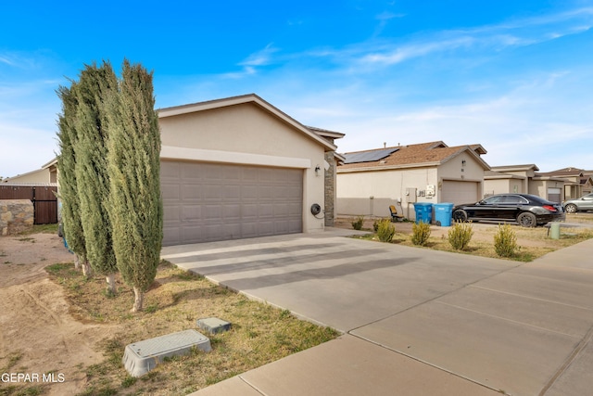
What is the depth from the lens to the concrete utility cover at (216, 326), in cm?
351.2
